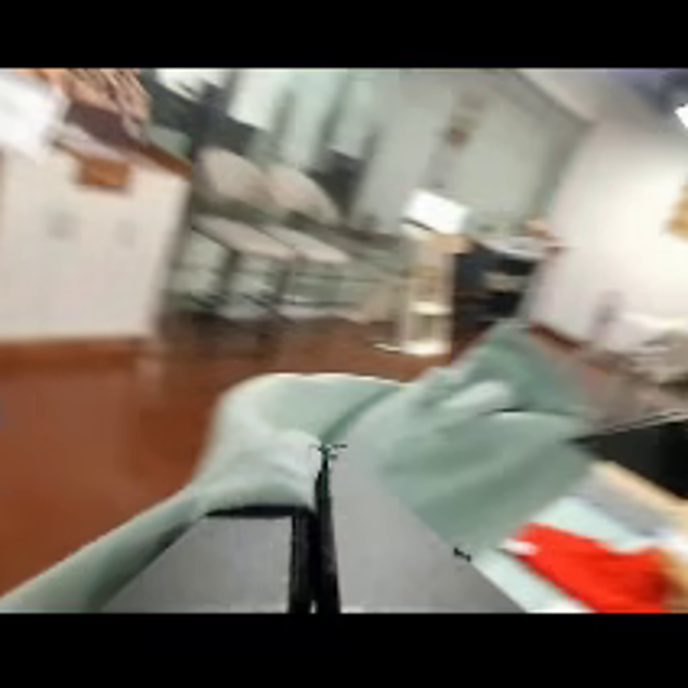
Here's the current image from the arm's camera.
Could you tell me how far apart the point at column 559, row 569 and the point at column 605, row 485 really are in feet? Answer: 2 ft
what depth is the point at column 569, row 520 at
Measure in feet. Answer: 6 ft
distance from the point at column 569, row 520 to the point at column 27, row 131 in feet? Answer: 5 ft
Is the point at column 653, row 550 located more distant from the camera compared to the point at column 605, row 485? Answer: no
